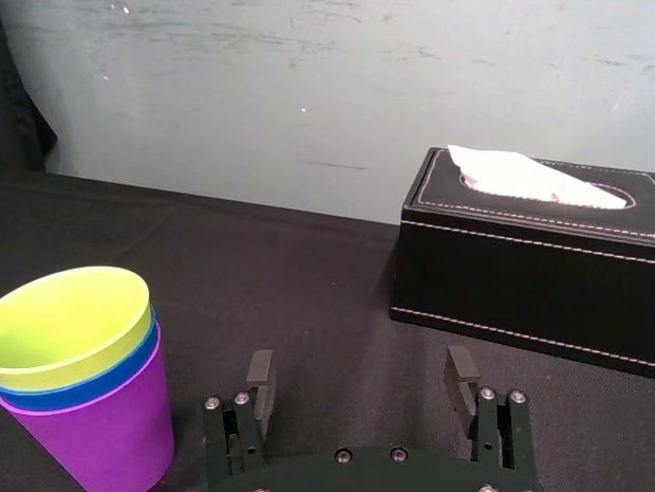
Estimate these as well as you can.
Distance of point x=534, y=96 from the lens (inches)? Return JSON. Answer: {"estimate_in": 22.2}
How far into the scene is point x=490, y=192, counting from the camera (inches)? Return JSON. Answer: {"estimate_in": 11.2}
Depth estimate for point x=403, y=218, please. Give it in inches. Return JSON. Answer: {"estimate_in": 10.6}
